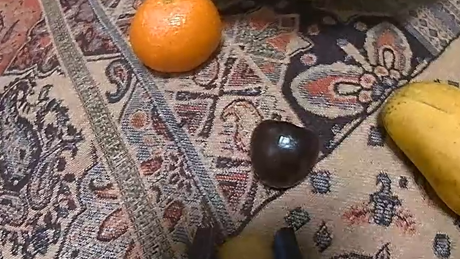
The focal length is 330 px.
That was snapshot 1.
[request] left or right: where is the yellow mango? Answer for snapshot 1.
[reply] Right
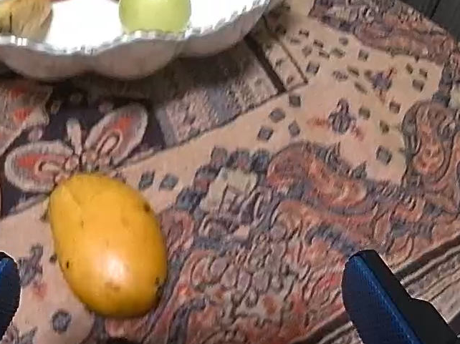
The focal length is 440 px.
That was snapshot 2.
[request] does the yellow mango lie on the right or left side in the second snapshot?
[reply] Left
